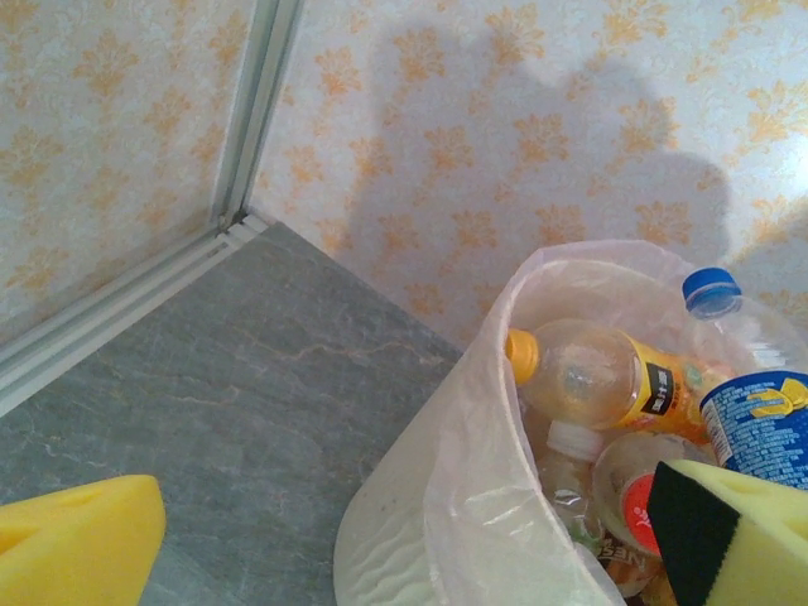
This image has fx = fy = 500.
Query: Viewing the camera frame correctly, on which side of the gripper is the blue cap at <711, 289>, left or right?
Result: right
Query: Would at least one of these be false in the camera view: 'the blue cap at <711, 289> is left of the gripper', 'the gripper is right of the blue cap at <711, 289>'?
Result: yes
